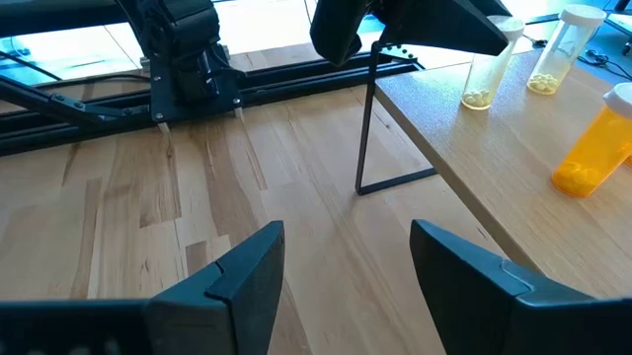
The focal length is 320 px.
(1) How far away from the viewer does the yellowish bottle at pixel 602,149 sit in mm? Just the number.
Solution: 167
(2) left/right distance from the fingertips to the white cap at pixel 580,15
In mm, please. Just the number. Positive means right.
Solution: 168
(3) Along the gripper's forward direction, how far do the fingertips have left to the white cap at pixel 580,15 in mm? Just the number.
Solution: 150
(4) Does the end effector have to travel left to line up with the yellowish bottle at pixel 602,149?
Solution: no
(5) Wrist camera view: which way, up or down, to aim the gripper at the white cap at pixel 580,15?
Solution: up
